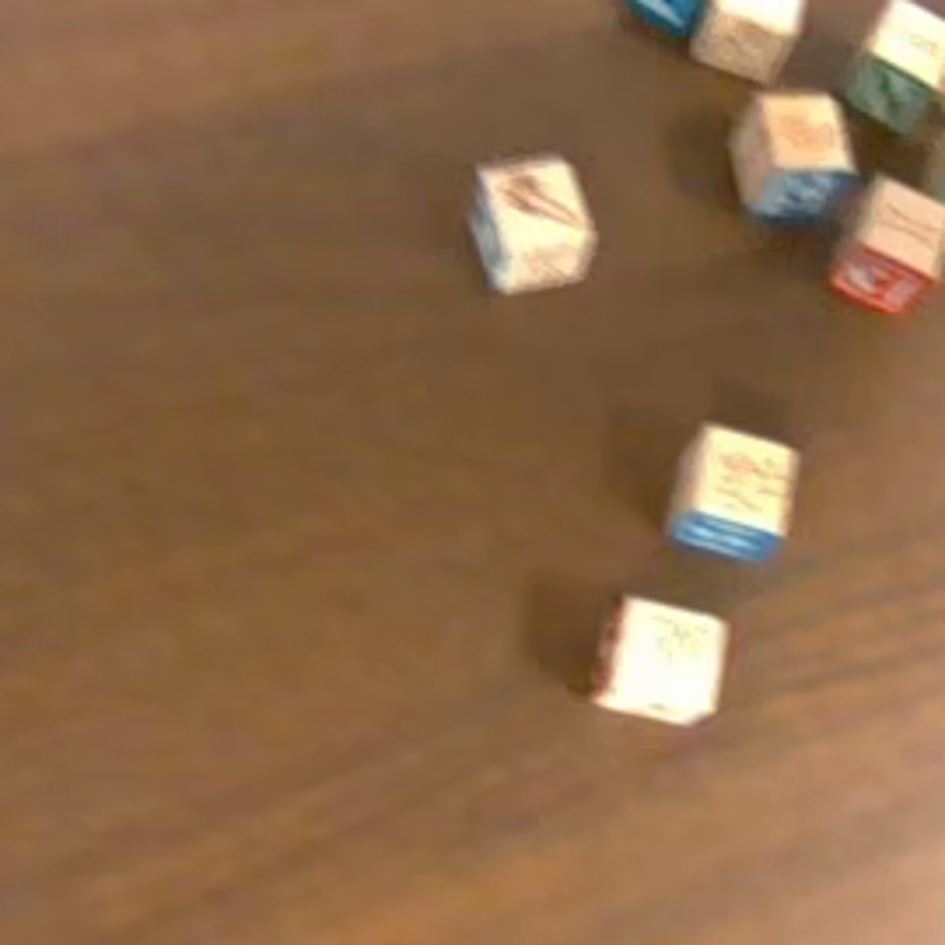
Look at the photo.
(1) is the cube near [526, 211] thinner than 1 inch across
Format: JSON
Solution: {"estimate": false}
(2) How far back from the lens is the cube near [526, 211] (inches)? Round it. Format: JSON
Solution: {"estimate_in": 15}
